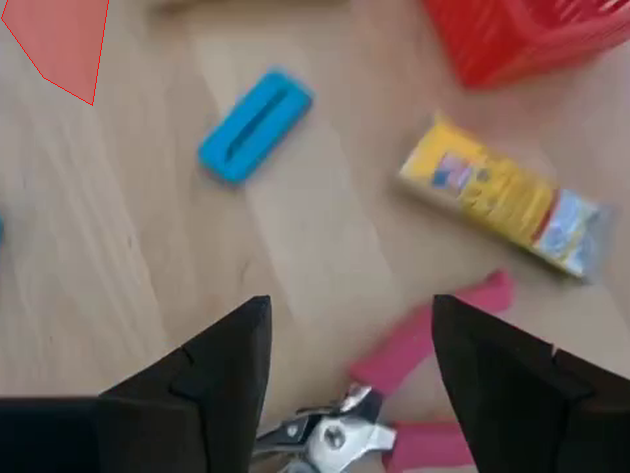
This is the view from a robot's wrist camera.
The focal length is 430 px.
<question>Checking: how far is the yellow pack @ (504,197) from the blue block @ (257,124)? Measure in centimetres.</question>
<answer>approximately 10.7 centimetres</answer>
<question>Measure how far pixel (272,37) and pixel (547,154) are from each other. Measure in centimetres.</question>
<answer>approximately 14.5 centimetres</answer>
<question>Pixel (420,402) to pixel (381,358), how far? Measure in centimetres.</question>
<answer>approximately 3.0 centimetres</answer>
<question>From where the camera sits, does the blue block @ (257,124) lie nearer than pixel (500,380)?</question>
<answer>no</answer>
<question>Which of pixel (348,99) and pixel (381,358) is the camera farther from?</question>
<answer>pixel (348,99)</answer>
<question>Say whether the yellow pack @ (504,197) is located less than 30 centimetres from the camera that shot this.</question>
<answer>yes</answer>
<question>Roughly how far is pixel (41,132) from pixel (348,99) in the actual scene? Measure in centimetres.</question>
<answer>approximately 13.4 centimetres</answer>
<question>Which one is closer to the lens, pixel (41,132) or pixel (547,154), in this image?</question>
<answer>pixel (41,132)</answer>
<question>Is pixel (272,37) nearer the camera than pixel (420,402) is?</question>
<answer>no</answer>
